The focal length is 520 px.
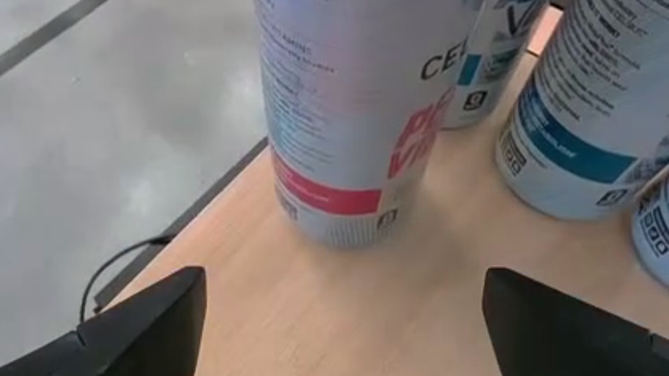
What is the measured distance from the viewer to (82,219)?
1295 mm

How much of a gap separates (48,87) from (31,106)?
81mm

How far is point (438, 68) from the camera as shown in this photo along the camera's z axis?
0.123 m

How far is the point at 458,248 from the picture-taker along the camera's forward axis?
0.207 meters

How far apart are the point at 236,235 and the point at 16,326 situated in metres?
1.210

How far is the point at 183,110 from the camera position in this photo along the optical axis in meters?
1.493

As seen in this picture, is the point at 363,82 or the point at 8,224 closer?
the point at 363,82

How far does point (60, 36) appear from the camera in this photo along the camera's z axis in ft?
5.300

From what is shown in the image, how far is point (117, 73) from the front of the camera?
61.03 inches

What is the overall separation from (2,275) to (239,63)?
0.878m

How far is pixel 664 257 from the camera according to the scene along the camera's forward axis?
0.634ft

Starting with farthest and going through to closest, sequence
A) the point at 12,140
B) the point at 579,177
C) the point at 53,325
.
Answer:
the point at 12,140 > the point at 53,325 > the point at 579,177

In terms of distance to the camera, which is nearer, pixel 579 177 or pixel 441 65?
pixel 441 65

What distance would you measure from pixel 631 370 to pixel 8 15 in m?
2.027

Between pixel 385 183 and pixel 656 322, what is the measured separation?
119 mm

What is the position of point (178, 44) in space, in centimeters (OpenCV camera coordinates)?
(-49.2, -45.2, 162.1)

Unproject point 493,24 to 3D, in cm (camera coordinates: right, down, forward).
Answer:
(5.3, -5.4, 17.8)

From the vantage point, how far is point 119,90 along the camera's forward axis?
59.62 inches

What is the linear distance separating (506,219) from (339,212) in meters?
0.078

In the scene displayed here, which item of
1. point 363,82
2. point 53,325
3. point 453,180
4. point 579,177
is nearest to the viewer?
point 363,82

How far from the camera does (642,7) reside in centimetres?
13.8

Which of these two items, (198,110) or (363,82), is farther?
(198,110)

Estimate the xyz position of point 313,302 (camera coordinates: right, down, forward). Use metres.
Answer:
(-0.008, 0.043, 0.192)
